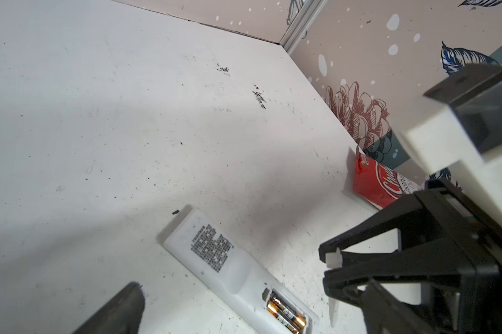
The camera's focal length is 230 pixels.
### Depth estimate for the remote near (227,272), please.
219 mm

### how far is the remote off the gripper centerline, left or right?
22 mm left

